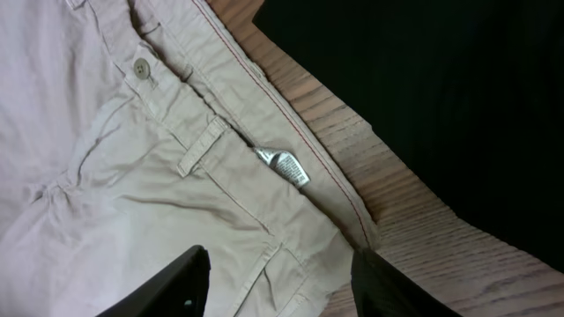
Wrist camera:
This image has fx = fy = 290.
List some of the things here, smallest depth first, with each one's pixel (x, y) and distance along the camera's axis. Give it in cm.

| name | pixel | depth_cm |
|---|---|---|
| black cloth | [469, 94] | 14.8 |
| beige pants | [176, 141] | 23.4 |

